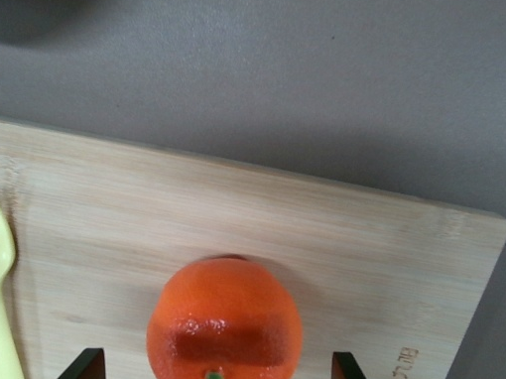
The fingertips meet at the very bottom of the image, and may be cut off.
Measured left/right from the fingertips, the orange sits 0.3 centimetres right.
In this image, the depth of the orange is roughly 16.5 centimetres.
To point right at the orange, the image-frame shift for the gripper is up.
